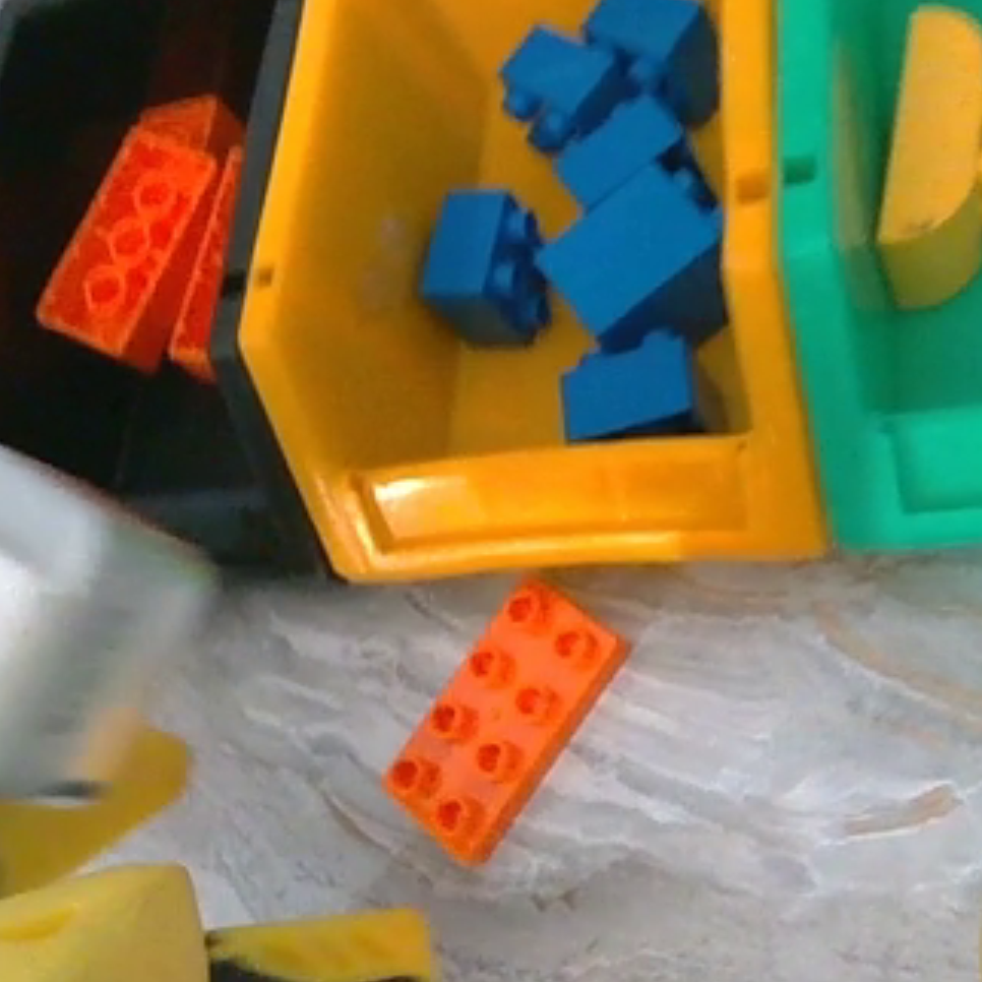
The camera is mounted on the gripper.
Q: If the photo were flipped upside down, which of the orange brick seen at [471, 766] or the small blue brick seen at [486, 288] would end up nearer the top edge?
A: The orange brick.
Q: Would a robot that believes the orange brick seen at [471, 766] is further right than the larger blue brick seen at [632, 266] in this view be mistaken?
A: Yes.
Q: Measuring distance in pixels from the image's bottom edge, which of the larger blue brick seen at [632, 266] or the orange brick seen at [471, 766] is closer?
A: The orange brick.
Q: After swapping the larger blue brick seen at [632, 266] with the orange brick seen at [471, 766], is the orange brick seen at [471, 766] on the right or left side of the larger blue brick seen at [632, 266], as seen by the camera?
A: Right.
